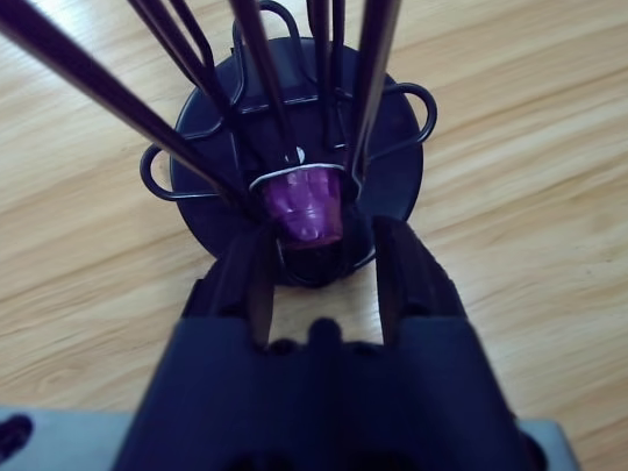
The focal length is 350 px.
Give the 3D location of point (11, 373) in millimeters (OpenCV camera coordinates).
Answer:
(-140, 64, 159)

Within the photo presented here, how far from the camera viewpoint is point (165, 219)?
0.528 ft

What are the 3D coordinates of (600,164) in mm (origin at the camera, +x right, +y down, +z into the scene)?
(128, -32, 150)

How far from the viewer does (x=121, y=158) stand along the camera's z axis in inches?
6.51

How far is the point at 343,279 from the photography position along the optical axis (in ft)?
0.499

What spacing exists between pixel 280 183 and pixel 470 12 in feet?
0.429

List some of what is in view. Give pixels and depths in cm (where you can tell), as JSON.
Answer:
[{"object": "purple capsule", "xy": [309, 204], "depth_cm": 11.1}, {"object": "black wire rack", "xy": [291, 121]}]

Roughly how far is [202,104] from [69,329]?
11.9 centimetres

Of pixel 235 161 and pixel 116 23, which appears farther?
pixel 116 23

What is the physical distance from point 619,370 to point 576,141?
102 mm

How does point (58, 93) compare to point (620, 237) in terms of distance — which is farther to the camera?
point (58, 93)

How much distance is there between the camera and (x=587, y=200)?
0.149 meters

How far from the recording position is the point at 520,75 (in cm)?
15.6

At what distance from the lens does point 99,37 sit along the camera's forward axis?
6.77 inches

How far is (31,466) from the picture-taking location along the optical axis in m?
0.047

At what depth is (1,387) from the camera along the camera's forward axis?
6.24 inches

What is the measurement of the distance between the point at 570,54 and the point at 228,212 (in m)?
0.173
